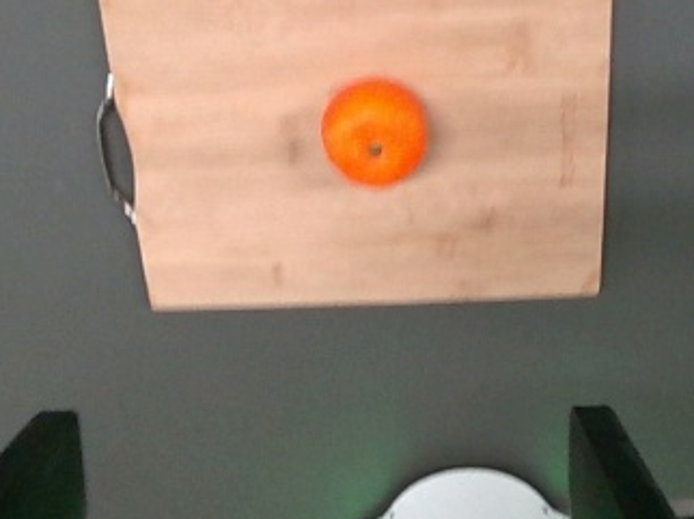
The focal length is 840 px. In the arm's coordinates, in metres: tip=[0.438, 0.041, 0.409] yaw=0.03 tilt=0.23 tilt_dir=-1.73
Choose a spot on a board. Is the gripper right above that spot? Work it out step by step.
Board: at (236, 203)
Spot straight below the gripper: (390, 51)
Offset right in the picture: about -0.110 m
Offset up in the picture: about -0.107 m
Picture right, in the arm's axes = (cos(yaw), sin(yaw)) = (cos(0.03), sin(0.03)) = (1.000, 0.030)
Picture up, in the arm's axes = (-sin(yaw), cos(yaw)) = (-0.030, 1.000)
Move = offset right * picture right + offset up * picture up = -0.110 * (1.000, 0.030) + (-0.107) * (-0.030, 1.000) = (-0.107, -0.110) m
Goal = tip + move = (0.438, 0.041) + (-0.107, -0.110) = (0.331, -0.069) m
Length of the move = sqrt((-0.107)^2 + (-0.110)^2) = 0.153 m
Lined up (within 0.02 m)? 0.153 >= 0.02, so no
